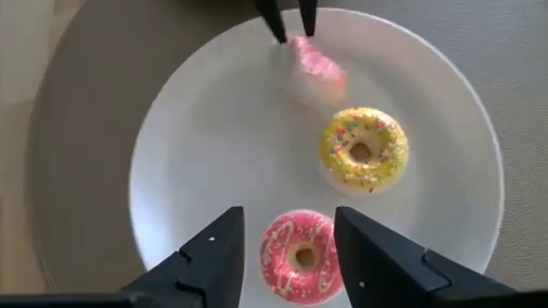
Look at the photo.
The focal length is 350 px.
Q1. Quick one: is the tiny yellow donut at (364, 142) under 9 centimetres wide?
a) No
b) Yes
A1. b)

